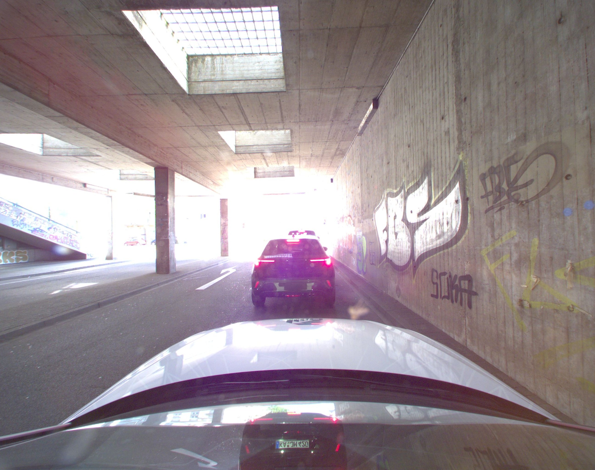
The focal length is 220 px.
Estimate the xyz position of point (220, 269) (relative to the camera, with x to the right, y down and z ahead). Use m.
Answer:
(-3.70, 1.62, 10.21)

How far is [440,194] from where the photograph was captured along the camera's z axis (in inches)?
128

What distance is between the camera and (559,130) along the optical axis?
5.76 ft

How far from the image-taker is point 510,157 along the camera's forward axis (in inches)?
85.3

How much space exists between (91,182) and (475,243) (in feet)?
60.3

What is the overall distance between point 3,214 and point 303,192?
54.5 feet

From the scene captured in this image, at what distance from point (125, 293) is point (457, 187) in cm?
728

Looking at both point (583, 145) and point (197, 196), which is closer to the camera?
point (583, 145)

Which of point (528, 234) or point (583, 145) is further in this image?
point (528, 234)

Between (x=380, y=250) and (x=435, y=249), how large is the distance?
2359 millimetres

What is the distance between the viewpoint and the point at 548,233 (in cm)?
184

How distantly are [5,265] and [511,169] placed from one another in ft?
68.4

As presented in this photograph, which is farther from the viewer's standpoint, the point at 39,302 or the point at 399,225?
the point at 39,302

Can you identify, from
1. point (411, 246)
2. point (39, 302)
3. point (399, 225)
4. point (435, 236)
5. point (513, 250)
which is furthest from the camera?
point (39, 302)

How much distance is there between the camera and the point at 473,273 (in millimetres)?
2639

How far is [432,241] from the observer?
11.3 ft

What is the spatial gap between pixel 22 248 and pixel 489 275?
22.0m

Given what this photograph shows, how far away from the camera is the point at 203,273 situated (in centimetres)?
904

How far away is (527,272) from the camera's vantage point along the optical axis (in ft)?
6.64

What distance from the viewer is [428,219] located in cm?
358

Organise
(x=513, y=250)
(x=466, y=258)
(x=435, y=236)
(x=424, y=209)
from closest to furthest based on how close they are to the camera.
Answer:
(x=513, y=250)
(x=466, y=258)
(x=435, y=236)
(x=424, y=209)

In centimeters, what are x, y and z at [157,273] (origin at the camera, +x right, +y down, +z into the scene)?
(-550, 151, 846)

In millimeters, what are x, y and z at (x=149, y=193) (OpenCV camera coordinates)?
(-11371, -2992, 16617)
